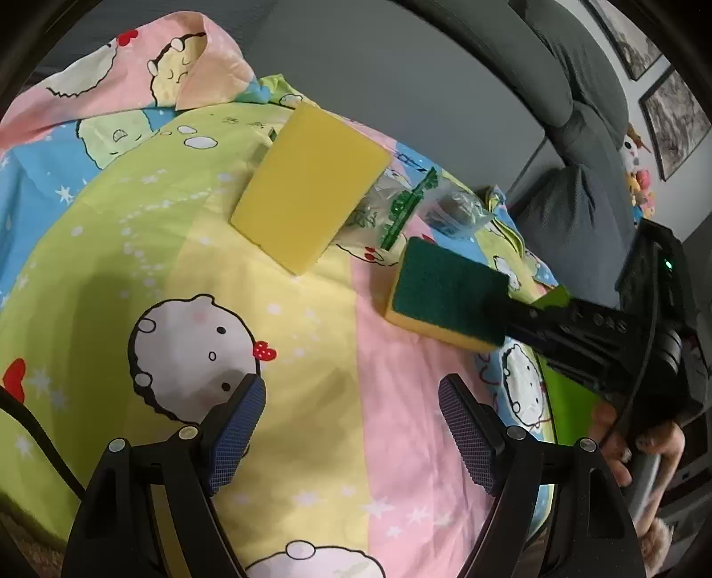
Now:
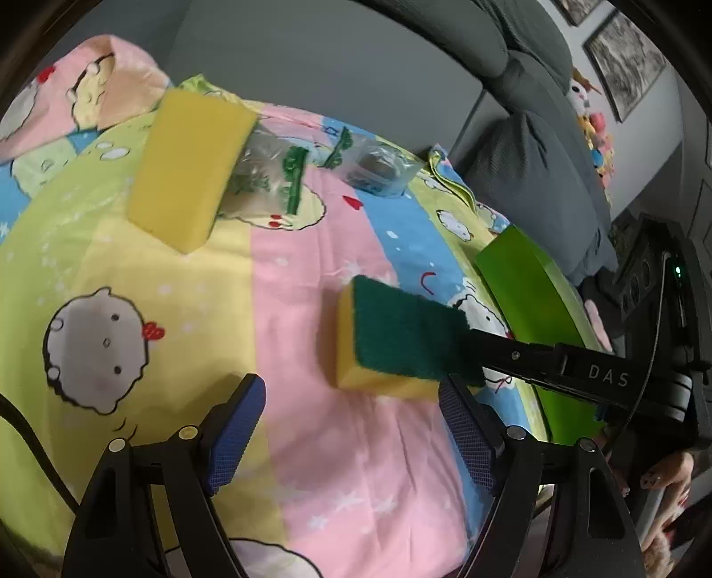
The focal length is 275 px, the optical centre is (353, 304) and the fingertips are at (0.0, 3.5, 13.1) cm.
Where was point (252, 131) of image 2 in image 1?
[383, 171]
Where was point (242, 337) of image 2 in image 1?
[348, 368]
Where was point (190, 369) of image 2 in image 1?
[301, 394]
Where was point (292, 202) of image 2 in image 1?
[388, 239]
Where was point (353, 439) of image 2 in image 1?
[428, 464]
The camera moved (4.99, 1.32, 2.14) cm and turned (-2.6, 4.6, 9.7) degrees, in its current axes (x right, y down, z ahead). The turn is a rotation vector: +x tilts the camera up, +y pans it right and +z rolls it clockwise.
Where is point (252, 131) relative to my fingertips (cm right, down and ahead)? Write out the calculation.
Same point in image 1: (383, 171)
Lens distortion: too large to triangulate
Estimated depth ≈ 13.0 cm
Right of the camera ≈ -5.9 cm
Down from the camera ≈ -10.2 cm
From the fingertips = (right, down, depth) − fingertips = (-5.9, -10.2, 13.0) − (0.0, 3.5, 13.1) = (-5.9, -13.7, -0.1) cm
Between the fingers? no
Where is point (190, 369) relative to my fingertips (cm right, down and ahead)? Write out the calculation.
Same point in image 1: (301, 394)
Lens distortion: too large to triangulate
Estimated depth ≈ 11.5 cm
Right of the camera ≈ -8.0 cm
Down from the camera ≈ 3.2 cm
From the fingertips = (right, down, depth) − fingertips = (-8.0, 3.2, 11.5) − (0.0, 3.5, 13.1) = (-8.0, -0.3, -1.6) cm
Between the fingers? no
